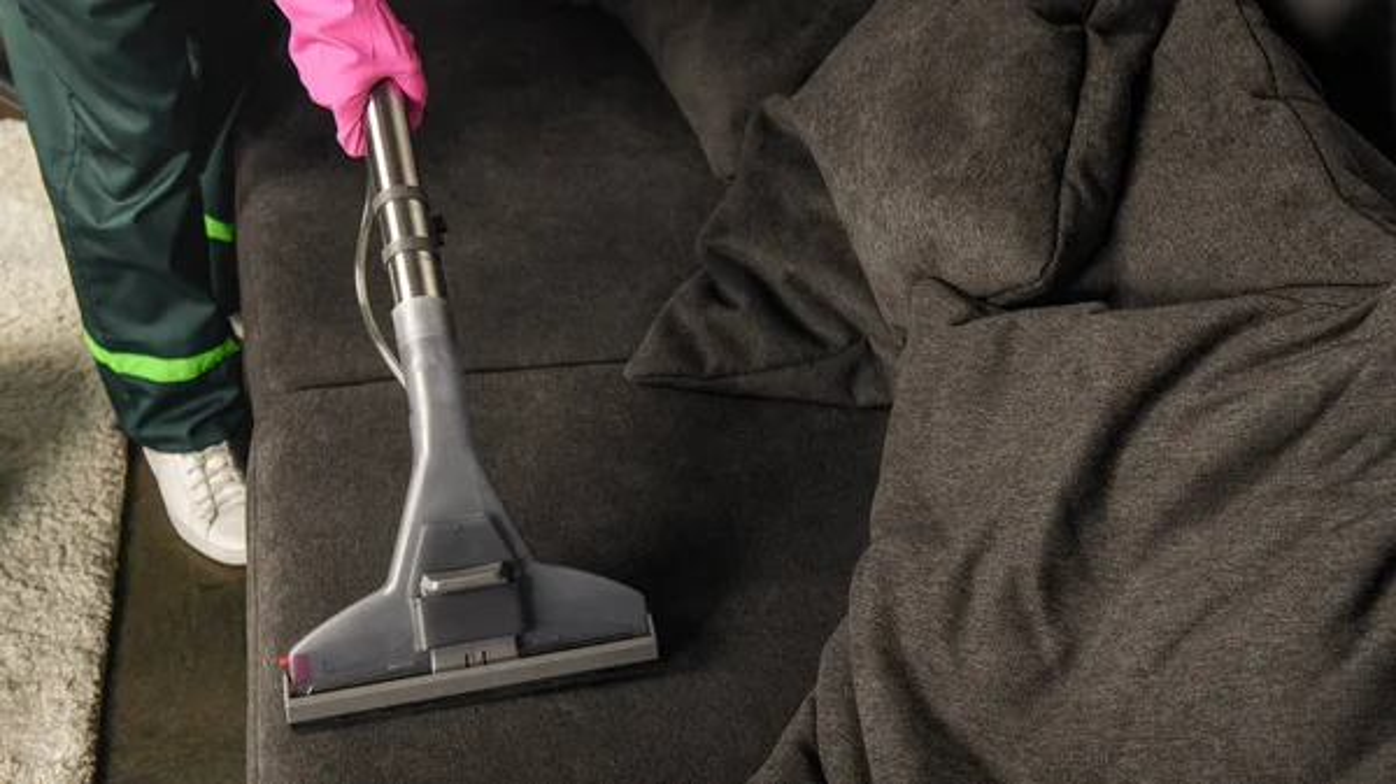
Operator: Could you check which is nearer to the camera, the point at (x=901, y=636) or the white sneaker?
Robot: point at (x=901, y=636)
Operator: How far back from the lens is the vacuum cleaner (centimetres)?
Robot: 180
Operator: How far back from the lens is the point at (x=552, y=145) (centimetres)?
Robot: 239
